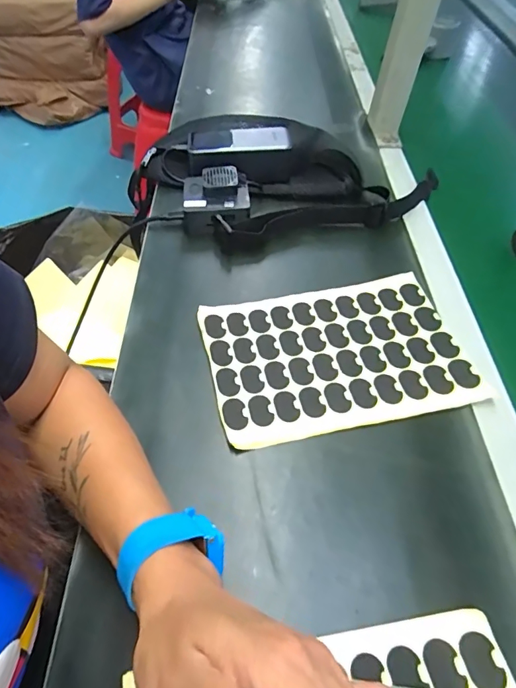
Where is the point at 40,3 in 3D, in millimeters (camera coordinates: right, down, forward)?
(-1028, -1599, 1986)

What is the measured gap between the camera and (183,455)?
1.175ft

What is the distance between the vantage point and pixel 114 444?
0.946 feet

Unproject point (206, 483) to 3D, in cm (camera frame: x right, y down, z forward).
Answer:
(-4.2, 10.6, 34.5)

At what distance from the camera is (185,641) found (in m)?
0.165

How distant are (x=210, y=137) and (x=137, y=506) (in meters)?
0.485

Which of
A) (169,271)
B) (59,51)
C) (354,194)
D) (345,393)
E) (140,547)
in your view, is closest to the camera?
(140,547)

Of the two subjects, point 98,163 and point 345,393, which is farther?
point 98,163

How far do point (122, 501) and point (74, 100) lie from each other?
2.551 meters

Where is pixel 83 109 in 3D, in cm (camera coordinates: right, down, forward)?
(-91.5, -122.3, 223.9)

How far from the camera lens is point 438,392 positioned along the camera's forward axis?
0.398m

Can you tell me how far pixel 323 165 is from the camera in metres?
0.588

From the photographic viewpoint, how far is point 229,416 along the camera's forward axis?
14.81 inches

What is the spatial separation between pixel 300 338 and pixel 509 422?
0.178 m

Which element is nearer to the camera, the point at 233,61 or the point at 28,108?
the point at 233,61

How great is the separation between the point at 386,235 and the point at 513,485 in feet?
0.992

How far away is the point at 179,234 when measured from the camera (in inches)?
21.22

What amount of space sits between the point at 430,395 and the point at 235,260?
0.803 feet

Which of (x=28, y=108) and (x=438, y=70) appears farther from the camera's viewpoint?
(x=28, y=108)

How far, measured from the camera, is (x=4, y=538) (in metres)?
0.189

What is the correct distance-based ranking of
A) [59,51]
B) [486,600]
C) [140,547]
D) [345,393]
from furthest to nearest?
[59,51] > [345,393] > [486,600] > [140,547]

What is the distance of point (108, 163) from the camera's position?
2077 mm

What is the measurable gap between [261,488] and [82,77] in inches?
98.86
